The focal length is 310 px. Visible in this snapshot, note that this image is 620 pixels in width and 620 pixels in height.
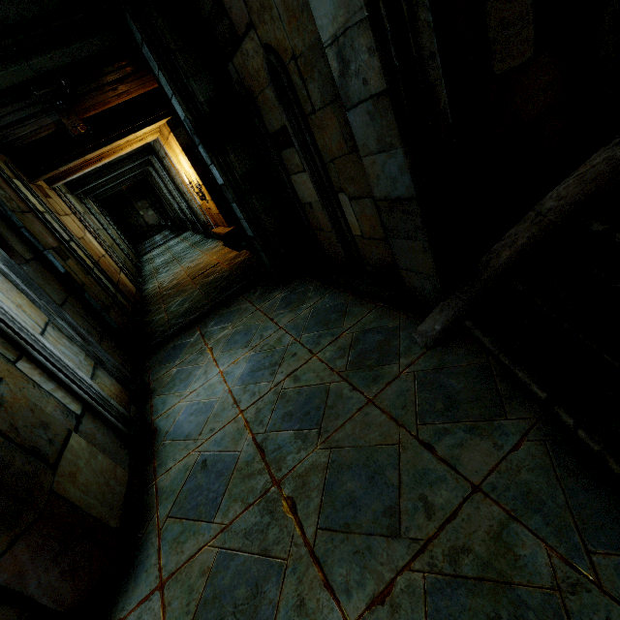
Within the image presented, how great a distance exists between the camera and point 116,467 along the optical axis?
8.67 ft

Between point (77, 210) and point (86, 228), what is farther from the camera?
point (77, 210)

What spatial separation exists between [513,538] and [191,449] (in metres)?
2.59

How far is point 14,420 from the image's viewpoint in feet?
6.68

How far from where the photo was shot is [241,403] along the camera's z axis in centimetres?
319

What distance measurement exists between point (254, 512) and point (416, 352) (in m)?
1.77

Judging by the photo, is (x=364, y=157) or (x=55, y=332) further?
(x=55, y=332)

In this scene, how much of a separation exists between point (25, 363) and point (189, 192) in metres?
9.46

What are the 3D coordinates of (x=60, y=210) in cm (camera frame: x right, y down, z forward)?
(-584, -232, 725)

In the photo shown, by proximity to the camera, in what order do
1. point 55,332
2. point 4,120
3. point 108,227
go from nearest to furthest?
point 55,332 → point 4,120 → point 108,227

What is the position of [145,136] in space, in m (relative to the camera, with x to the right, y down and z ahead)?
(-4.48, -4.75, 8.46)

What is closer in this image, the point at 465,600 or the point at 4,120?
the point at 465,600

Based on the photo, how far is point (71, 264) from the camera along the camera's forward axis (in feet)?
17.2

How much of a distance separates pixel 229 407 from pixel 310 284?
7.43ft

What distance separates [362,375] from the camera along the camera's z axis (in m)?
2.77

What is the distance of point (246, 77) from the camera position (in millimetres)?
3543

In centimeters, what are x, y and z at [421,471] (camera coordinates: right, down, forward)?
(69, 99, 191)

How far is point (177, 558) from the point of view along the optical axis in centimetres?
214

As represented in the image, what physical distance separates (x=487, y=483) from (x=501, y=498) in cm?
9

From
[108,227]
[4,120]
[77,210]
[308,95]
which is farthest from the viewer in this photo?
[108,227]

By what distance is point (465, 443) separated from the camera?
1.93 metres

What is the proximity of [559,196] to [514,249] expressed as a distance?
45 centimetres

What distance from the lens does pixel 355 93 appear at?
2.15 metres
